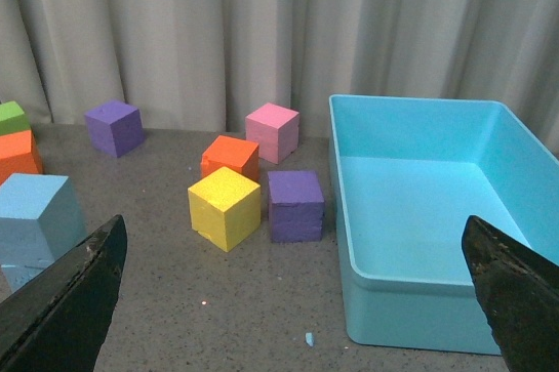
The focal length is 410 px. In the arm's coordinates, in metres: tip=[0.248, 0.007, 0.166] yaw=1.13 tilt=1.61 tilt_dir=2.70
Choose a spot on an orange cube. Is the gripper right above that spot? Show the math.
Orange cube: pixel (237, 155)
Going straight down, the gripper lands: below the picture
Error right in the picture ≈ -0.035 m
Error up in the picture ≈ 0.370 m
Picture right, in the arm's axes = (cos(yaw), sin(yaw)) = (cos(1.13), sin(1.13)) = (0.427, 0.904)
Picture up, in the arm's axes = (-sin(yaw), cos(yaw)) = (-0.904, 0.427)
Move = error right × picture right + error up × picture up = -0.035 × (0.427, 0.904) + 0.370 × (-0.904, 0.427) = (-0.349, 0.126) m
Goal = tip + move = (0.248, 0.007) + (-0.349, 0.126) = (-0.101, 0.133) m
Distance to move = √((-0.349)² + 0.126²) = 0.371 m
Lined up (within 0.02 m)? 0.371 ≥ 0.02, so no
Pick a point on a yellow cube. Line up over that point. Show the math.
Yellow cube: pixel (226, 199)
Going straight down, the gripper lands: below the picture
Error right in the picture ≈ -0.045 m
Error up in the picture ≈ 0.284 m
Picture right, in the arm's axes = (cos(yaw), sin(yaw)) = (cos(1.13), sin(1.13)) = (0.427, 0.904)
Picture up, in the arm's axes = (-sin(yaw), cos(yaw)) = (-0.904, 0.427)
Move = error right × picture right + error up × picture up = -0.045 × (0.427, 0.904) + 0.284 × (-0.904, 0.427) = (-0.276, 0.081) m
Goal = tip + move = (0.248, 0.007) + (-0.276, 0.081) = (-0.028, 0.088) m
Distance to move = √((-0.276)² + 0.081²) = 0.288 m
Lined up before moving (within 0.02 m)? 0.288 ≥ 0.02, so no
